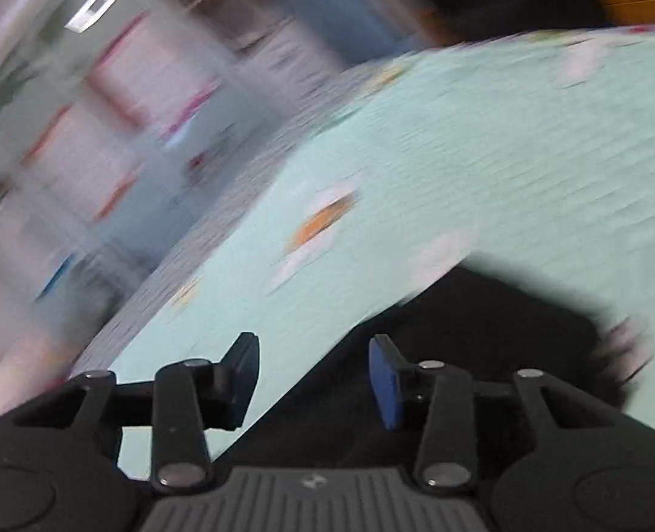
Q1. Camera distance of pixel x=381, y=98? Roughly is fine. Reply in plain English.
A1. Its depth is about 70cm.

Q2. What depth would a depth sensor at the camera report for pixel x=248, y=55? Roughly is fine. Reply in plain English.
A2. I'd estimate 223cm.

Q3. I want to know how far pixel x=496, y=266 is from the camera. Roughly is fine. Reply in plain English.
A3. 25cm or so.

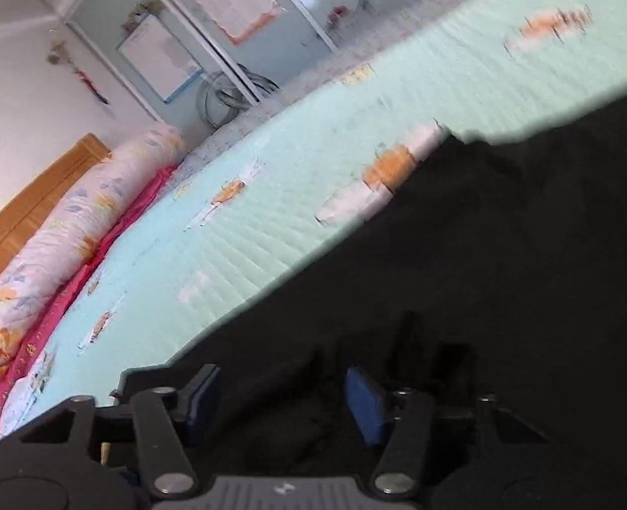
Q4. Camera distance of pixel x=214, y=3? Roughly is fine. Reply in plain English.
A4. Its depth is about 203cm.

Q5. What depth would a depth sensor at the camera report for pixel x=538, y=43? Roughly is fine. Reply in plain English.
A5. I'd estimate 33cm.

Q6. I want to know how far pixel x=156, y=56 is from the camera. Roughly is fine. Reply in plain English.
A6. 227cm or so.

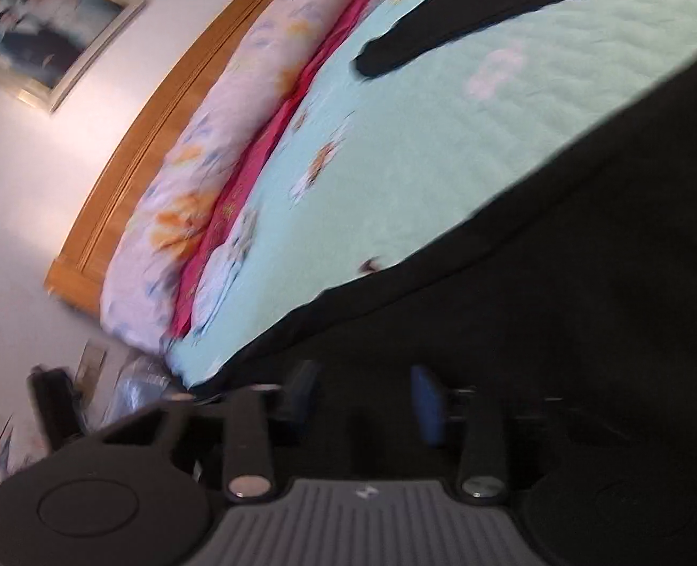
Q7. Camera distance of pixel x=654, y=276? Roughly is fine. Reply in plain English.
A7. Its depth is about 9cm.

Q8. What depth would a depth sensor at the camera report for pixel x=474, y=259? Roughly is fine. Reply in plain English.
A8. I'd estimate 15cm.

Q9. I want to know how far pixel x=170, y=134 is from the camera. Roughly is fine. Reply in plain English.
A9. 132cm or so.

